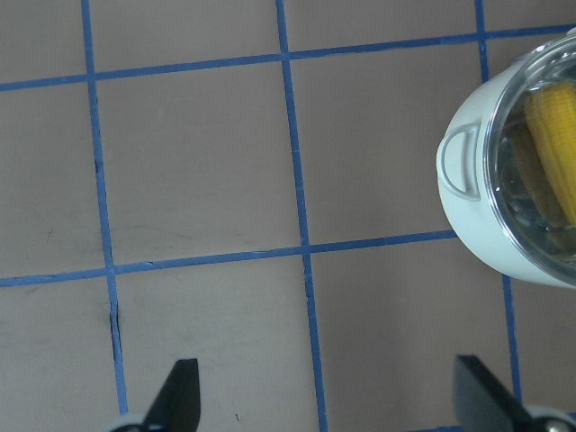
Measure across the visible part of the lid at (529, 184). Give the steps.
Actual size ≈ 18.5 cm
Edge pixels: (529, 55), (529, 259)
Size in the image = 259 − 55 = 204 px
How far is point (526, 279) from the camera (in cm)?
41.4
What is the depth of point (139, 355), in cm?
50.5
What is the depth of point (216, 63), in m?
0.508
